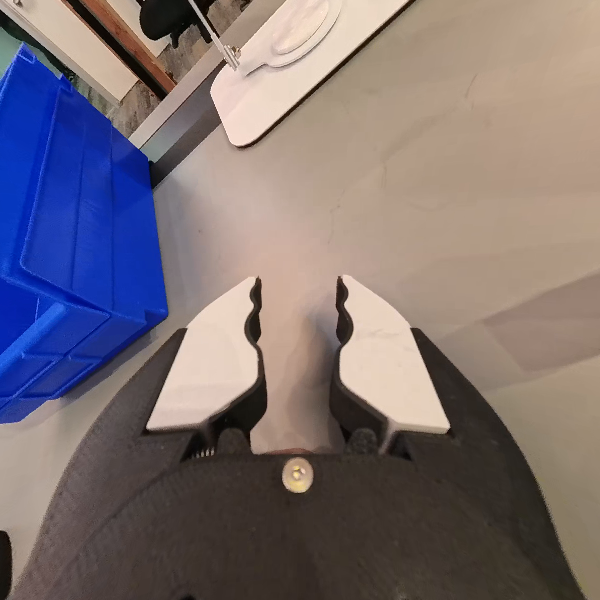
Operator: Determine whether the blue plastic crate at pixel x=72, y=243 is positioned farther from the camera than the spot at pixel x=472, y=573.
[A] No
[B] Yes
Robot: B
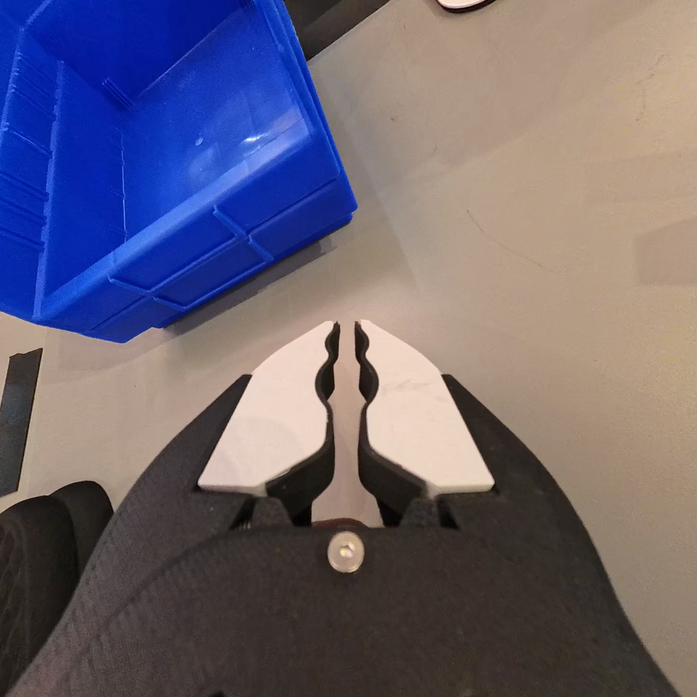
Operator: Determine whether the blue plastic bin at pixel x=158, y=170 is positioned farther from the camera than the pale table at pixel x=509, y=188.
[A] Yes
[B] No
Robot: A
